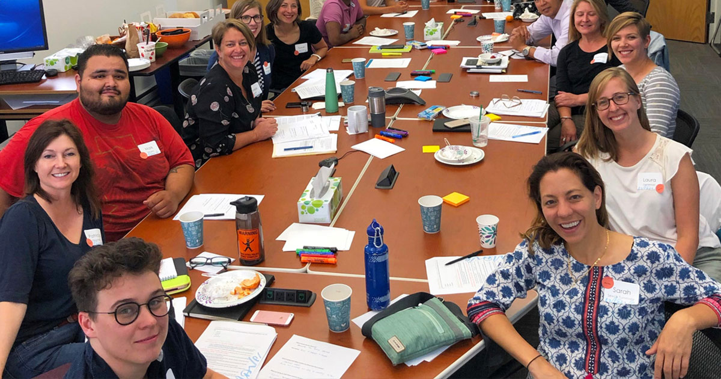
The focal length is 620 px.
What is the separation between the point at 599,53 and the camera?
365 cm

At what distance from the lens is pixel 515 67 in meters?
4.14

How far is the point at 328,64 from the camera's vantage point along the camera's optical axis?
4480mm

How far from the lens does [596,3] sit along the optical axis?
3.58 m

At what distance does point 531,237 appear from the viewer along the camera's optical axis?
1.77 metres

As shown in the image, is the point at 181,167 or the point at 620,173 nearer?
the point at 620,173

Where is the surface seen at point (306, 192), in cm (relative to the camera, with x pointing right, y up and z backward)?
(-20, -1, -231)

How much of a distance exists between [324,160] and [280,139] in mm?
735

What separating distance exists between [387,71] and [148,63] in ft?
5.44

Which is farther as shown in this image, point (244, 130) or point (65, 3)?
point (65, 3)

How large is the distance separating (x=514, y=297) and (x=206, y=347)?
864mm

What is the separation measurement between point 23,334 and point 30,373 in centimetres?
12

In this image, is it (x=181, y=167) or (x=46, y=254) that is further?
(x=181, y=167)

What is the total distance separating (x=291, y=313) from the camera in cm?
177

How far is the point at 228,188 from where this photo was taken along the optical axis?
103 inches

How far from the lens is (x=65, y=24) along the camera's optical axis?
5047mm

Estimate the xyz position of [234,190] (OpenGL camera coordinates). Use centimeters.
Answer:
(-53, 0, -259)

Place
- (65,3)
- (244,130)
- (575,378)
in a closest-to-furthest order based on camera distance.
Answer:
(575,378) < (244,130) < (65,3)

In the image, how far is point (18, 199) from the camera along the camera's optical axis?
235 centimetres

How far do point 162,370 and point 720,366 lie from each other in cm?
170

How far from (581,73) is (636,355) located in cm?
241

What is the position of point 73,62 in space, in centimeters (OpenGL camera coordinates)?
(-197, 87, -424)

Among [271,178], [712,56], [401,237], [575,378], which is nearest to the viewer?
[575,378]
